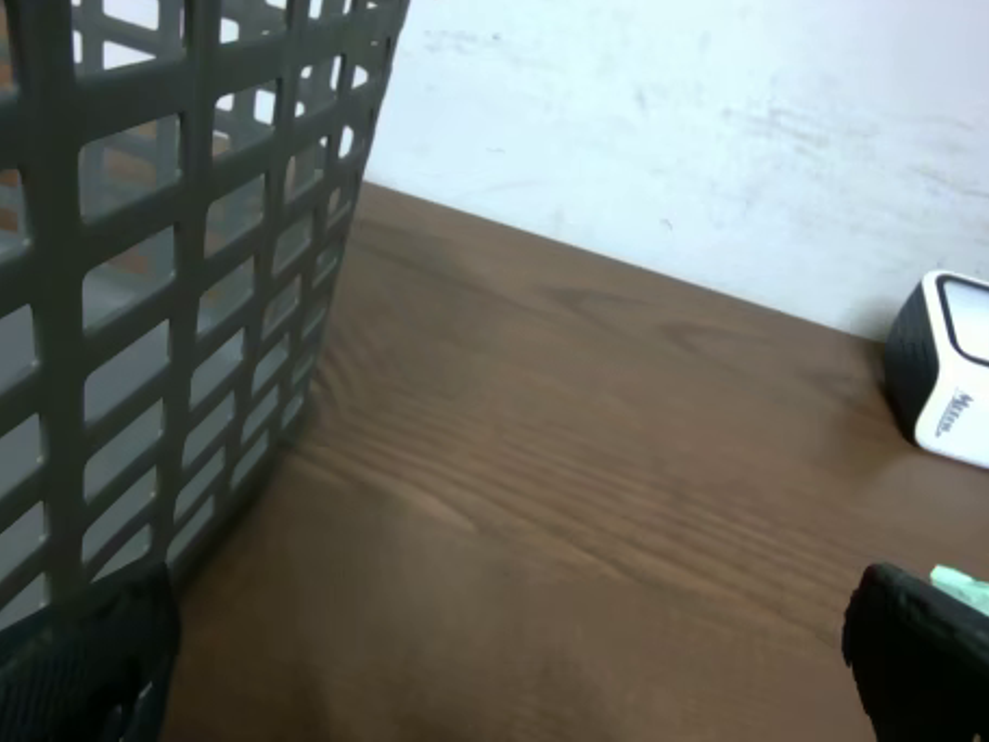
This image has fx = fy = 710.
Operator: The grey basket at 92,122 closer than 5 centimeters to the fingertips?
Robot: No
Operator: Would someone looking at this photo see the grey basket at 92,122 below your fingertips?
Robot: No
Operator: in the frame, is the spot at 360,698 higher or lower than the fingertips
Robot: Lower
